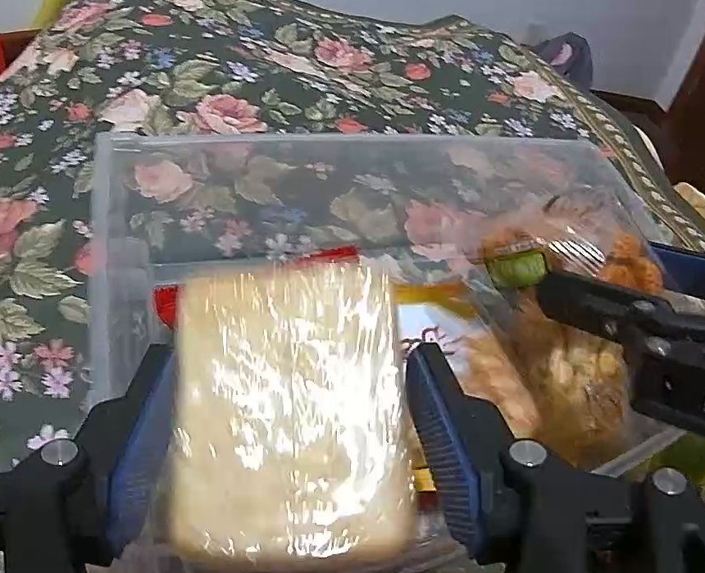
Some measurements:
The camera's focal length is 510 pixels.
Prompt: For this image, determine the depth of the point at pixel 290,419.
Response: 103 mm

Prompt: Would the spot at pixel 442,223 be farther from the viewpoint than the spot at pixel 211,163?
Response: yep

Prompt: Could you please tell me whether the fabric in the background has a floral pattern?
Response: Yes, it does.

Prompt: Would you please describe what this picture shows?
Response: A gripper with black and blue fingers holds a pale item in shiny clear wrapping over a clear plastic bin of packaged items, with flowery fabric behind it.

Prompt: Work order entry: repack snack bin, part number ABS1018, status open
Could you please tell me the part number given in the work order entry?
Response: ABS1018

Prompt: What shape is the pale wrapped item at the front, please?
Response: Roughly rectangular

